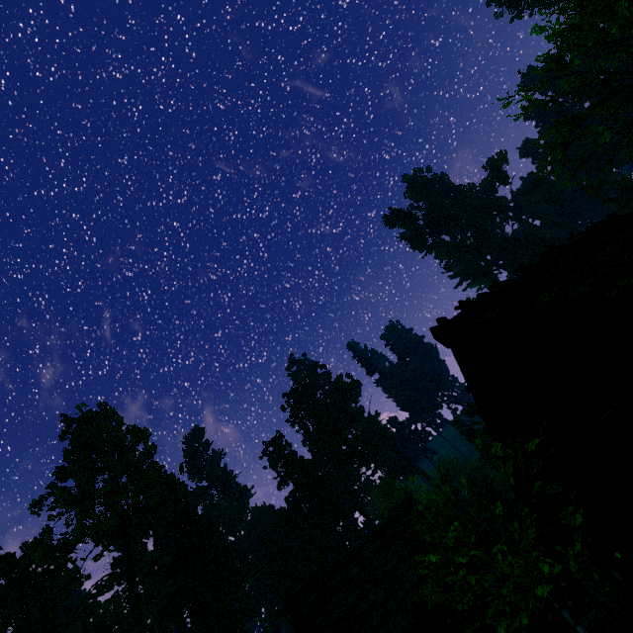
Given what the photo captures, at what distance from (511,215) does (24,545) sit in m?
107

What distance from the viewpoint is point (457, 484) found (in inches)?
1967

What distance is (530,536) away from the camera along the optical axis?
7.26 m

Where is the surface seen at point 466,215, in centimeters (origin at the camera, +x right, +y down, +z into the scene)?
(3344, -2262, 7062)

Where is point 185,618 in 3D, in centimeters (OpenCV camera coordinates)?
(-1746, 4025, 4216)

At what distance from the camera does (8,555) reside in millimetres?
45094

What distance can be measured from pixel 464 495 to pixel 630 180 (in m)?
56.9

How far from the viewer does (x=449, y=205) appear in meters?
78.8

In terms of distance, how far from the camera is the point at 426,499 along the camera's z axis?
804cm

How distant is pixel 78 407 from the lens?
5462 centimetres

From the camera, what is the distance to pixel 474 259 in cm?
7988

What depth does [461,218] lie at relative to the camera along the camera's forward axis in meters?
70.1

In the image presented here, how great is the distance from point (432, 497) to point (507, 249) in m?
77.7

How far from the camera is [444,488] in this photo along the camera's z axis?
795 centimetres

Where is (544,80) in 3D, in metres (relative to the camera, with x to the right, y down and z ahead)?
(12.27, -12.69, 17.03)

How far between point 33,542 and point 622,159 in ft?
428
